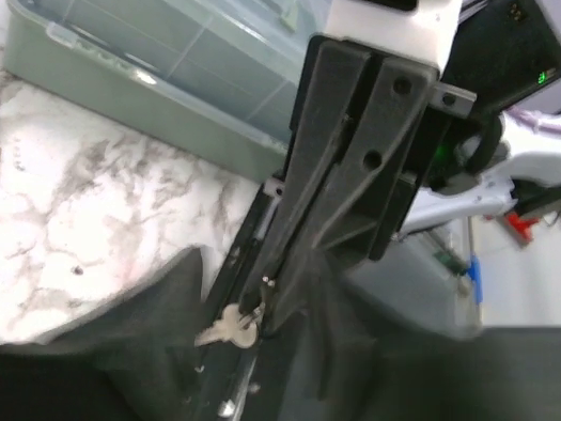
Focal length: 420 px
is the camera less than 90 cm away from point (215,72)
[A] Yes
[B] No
A
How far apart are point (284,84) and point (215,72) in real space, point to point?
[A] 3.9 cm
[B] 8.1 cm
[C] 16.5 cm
B
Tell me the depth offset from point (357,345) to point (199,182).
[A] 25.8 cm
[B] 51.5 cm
B
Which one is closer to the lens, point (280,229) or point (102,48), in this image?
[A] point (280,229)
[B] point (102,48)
A
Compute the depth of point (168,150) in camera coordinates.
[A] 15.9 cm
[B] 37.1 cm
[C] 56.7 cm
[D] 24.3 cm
C
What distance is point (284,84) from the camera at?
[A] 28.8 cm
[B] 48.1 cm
B
